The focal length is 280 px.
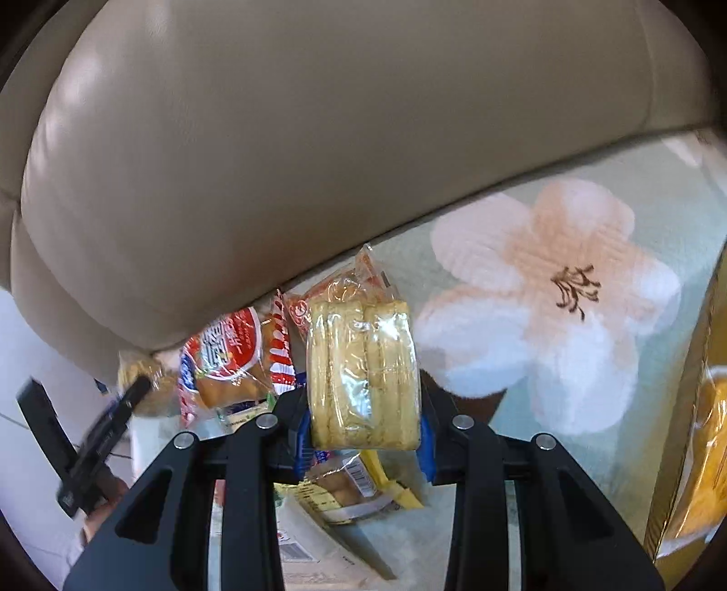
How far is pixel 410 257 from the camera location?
19.9cm

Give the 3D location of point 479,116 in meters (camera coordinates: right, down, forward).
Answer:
(0.075, -0.125, 0.142)

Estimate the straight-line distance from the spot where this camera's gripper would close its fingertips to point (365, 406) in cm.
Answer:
4.5

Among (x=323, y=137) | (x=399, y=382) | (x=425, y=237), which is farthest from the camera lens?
(x=425, y=237)

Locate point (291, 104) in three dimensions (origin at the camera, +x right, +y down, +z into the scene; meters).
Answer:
(-0.046, -0.122, 0.133)

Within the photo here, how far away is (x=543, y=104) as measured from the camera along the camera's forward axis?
0.431 feet

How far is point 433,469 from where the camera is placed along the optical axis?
64 millimetres

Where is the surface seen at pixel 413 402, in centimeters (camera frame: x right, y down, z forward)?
(1.5, 3.2, 8.6)

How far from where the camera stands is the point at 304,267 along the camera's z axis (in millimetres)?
237

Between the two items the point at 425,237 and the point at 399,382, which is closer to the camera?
the point at 399,382

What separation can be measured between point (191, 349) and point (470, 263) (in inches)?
8.78

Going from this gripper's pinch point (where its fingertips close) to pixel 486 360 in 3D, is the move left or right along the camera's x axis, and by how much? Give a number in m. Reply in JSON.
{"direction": "right", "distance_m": 0.076}

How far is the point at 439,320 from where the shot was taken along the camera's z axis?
0.607 ft

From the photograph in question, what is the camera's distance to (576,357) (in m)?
0.139

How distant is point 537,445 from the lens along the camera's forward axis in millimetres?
61

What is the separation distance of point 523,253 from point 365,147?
5.07 inches

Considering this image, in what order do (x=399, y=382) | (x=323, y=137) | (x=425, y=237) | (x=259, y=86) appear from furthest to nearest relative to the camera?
(x=425, y=237) > (x=323, y=137) > (x=259, y=86) > (x=399, y=382)

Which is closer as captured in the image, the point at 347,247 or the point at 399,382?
the point at 399,382

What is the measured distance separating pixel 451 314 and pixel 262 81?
0.637 feet

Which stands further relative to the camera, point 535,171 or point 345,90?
point 535,171

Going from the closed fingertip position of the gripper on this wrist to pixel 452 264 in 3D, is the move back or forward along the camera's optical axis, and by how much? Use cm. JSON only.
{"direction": "forward", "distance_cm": 5.9}

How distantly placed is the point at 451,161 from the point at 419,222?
53 millimetres

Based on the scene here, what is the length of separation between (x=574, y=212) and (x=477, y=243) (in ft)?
0.283

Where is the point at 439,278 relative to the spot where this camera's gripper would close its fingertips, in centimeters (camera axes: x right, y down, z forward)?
(5.0, -5.5, 6.1)

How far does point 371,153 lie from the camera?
0.162 metres

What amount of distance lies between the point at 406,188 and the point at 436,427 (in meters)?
0.165

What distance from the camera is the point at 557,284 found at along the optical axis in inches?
6.16
